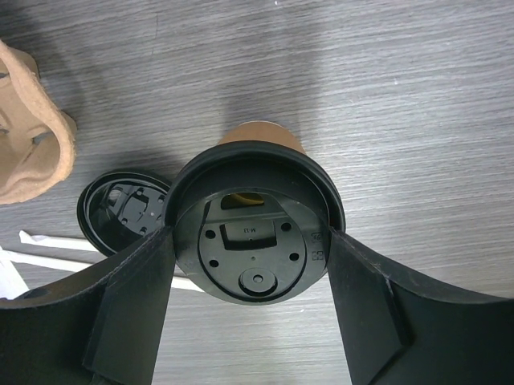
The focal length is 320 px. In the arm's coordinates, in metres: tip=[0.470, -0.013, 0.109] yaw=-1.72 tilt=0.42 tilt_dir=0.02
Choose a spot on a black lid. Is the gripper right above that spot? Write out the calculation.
Black lid: pixel (120, 206)
Where the gripper would land: (250, 232)
Gap right in the image ≈ -0.112 m
Gap up in the image ≈ -0.040 m, ignoring height (the point only appears above the landing spot because of the viewpoint)
Image right, in the arm's axes = (cos(yaw), sin(yaw)) = (cos(-1.72), sin(-1.72)) = (-0.149, -0.989)
Image up, in the arm's axes = (-sin(yaw), cos(yaw)) = (0.989, -0.149)
Move = gap right · image right + gap up · image up = -0.112 · (-0.149, -0.989) + (-0.040) · (0.989, -0.149) = (-0.023, 0.117) m
Target = tip + move = (0.470, -0.013) + (-0.023, 0.117) = (0.447, 0.104) m
Distance to move = √((-0.023)² + 0.117²) = 0.119 m
Lined up (within 0.02 m)? 0.119 ≥ 0.02, so no
